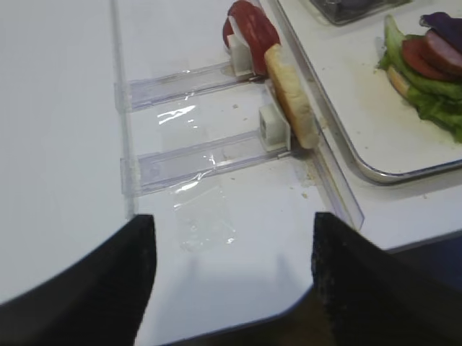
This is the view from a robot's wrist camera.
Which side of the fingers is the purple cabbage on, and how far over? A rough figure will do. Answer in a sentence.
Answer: I need to move sideways to line up with the purple cabbage, and the move is 0.19 meters to the right.
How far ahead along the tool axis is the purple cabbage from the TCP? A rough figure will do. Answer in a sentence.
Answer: The approach-axis offset between the TCP and the purple cabbage is 0.22 meters.
